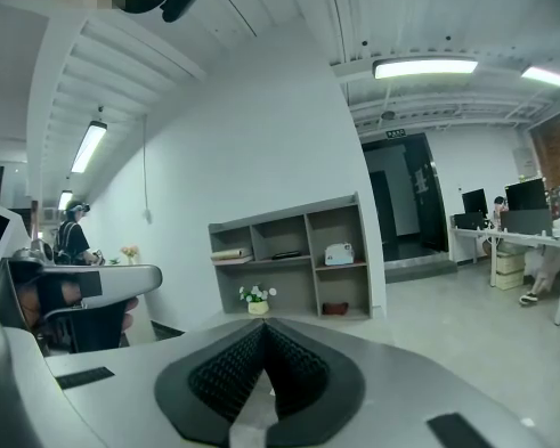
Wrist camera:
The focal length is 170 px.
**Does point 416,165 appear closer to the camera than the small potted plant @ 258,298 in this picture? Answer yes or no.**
no

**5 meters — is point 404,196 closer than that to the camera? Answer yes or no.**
yes

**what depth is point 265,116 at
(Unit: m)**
Around 0.960 meters.

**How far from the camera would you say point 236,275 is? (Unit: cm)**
Somewhere near 102.5 centimeters.

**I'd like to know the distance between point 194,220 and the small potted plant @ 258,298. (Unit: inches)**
Straight line: 28.2 inches.

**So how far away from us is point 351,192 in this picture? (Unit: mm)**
It's about 811 millimeters away.

